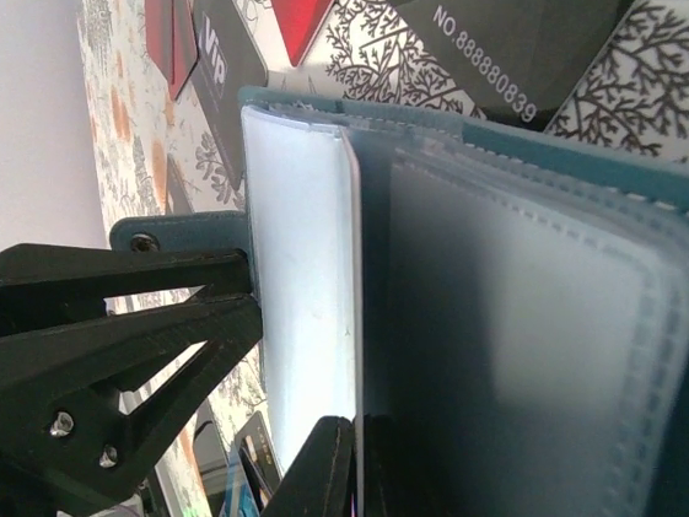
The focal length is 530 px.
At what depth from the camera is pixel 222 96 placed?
0.604 ft

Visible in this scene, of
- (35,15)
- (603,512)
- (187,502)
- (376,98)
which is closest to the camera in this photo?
(603,512)

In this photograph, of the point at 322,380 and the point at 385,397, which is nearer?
the point at 385,397

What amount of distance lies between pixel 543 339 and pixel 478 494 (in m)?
0.034

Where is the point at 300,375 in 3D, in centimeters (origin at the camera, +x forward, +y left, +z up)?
(14.4, 1.2, -3.2)

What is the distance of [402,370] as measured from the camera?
10.0cm

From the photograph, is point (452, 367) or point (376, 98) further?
point (376, 98)

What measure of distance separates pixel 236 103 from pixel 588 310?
0.142m

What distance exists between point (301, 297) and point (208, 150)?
0.107 m

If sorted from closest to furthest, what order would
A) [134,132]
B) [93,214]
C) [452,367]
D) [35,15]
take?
1. [452,367]
2. [134,132]
3. [35,15]
4. [93,214]

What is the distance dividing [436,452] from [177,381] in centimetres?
10.0

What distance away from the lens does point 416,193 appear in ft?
0.283

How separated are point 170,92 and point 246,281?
0.123m

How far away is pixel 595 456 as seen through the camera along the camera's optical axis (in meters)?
0.063

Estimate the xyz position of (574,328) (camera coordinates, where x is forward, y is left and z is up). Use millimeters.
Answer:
(63, -28, -8)

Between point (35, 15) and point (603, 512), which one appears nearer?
point (603, 512)

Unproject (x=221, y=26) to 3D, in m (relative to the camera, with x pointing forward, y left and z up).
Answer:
(0.174, 0.041, 0.077)

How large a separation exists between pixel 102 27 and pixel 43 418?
14.01 inches

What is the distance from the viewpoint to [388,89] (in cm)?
10.2

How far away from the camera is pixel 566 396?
0.215 ft

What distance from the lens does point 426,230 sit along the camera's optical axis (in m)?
0.086

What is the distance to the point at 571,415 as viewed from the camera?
0.214 feet

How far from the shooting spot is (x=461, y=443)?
88mm
